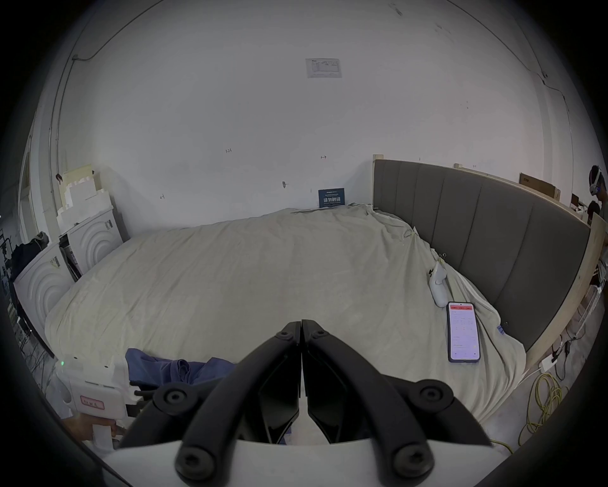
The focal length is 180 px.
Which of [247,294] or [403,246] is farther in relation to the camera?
[403,246]

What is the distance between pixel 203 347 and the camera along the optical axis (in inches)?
12.78

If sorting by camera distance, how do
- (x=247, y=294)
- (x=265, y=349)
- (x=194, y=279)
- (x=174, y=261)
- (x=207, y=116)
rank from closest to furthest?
(x=265, y=349) < (x=247, y=294) < (x=194, y=279) < (x=174, y=261) < (x=207, y=116)

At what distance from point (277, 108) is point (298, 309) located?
112.2 centimetres

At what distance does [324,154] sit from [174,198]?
1130mm

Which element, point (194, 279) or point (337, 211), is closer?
point (194, 279)

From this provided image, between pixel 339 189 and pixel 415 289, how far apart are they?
2.956 ft

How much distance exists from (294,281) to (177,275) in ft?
1.488

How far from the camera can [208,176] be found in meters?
1.066

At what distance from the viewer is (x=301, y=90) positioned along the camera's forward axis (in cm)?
85.6

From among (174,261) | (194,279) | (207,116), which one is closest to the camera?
(194,279)

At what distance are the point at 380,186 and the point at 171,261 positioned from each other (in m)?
1.144

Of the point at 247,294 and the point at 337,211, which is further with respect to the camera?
the point at 337,211

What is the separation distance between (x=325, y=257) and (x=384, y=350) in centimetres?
35.2

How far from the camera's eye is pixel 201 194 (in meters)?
1.116

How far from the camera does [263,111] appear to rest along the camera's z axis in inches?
35.74

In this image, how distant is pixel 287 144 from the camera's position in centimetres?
101.7

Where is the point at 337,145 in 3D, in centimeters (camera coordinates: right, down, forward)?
(21.3, -63.3, 103.0)

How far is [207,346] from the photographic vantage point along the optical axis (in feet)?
1.077

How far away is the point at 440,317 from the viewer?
318mm

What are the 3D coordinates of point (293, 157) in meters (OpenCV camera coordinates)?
(-0.070, -0.549, 1.058)

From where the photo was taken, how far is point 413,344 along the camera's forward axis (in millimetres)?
286

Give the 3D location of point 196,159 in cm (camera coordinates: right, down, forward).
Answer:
(-74.2, -58.3, 100.3)
